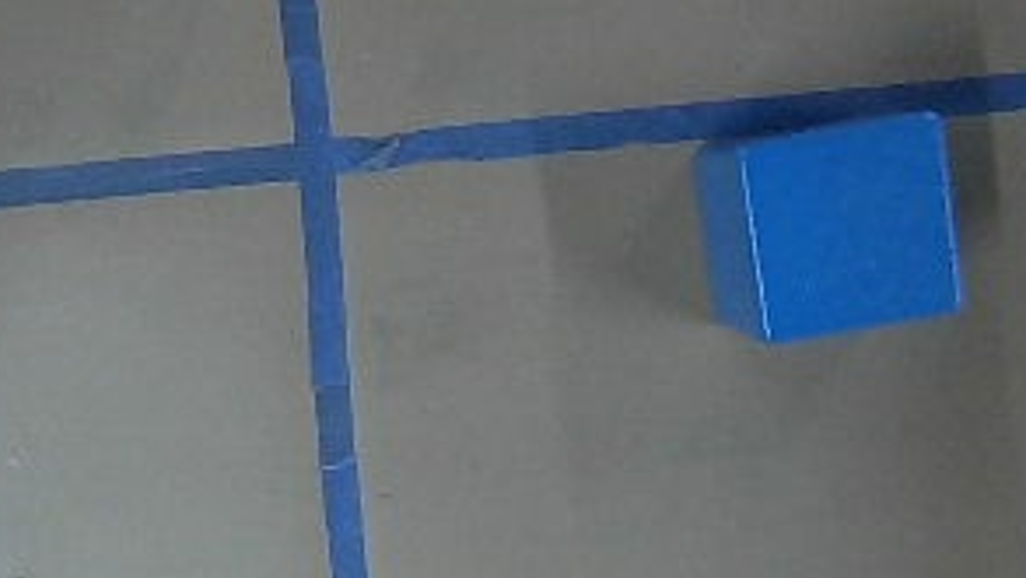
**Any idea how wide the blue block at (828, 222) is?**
6.0 cm

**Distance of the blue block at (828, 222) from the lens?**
39.1 cm

